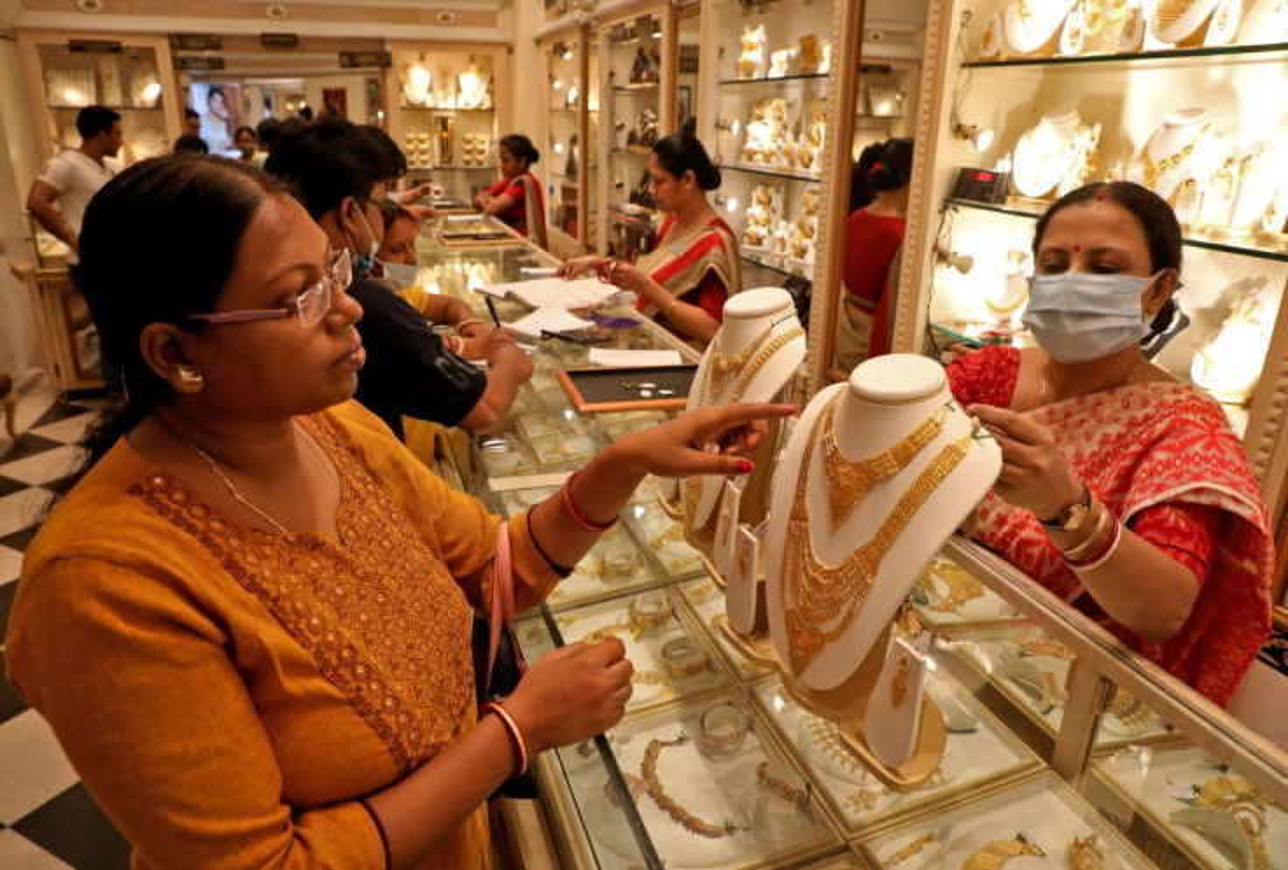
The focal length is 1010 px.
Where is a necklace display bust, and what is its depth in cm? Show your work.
Location: (874, 519)
Opposite edges: (797, 676), (933, 361)
Apparent size = √((933 - 797)² + (676 - 361)²) = 343 px
Physical size ≈ 26.0 cm
Distance from the camera = focal length × physical size / apparent size = 1010 × 26.0 / 343 = 76.6 cm
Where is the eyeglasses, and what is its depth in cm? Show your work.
Location: (303, 301)
Opposite edges: (184, 319), (352, 277)
Apparent size = √((352 - 184)² + (319 - 277)²) = 173 px
Physical size ≈ 12.2 cm
Distance from the camera = focal length × physical size / apparent size = 1010 × 12.2 / 173 = 71.2 cm
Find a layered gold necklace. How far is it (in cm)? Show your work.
Location: (856, 569)
Opposite edges: (788, 650), (972, 422)
Apparent size = √((972 - 788)² + (650 - 422)²) = 293 px
Physical size ≈ 23.0 cm
Distance from the camera = focal length × physical size / apparent size = 1010 × 23.0 / 293 = 79.3 cm
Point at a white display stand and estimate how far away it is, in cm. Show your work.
Location: (744, 382)
Opposite edges: (688, 527), (777, 287)
Apparent size = √((777 - 688)² + (527 - 287)²) = 256 px
Physical size ≈ 25.2 cm
Distance from the camera = focal length × physical size / apparent size = 1010 × 25.2 / 256 = 99.4 cm
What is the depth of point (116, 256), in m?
0.65
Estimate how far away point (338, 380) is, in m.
0.73
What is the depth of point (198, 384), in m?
0.68
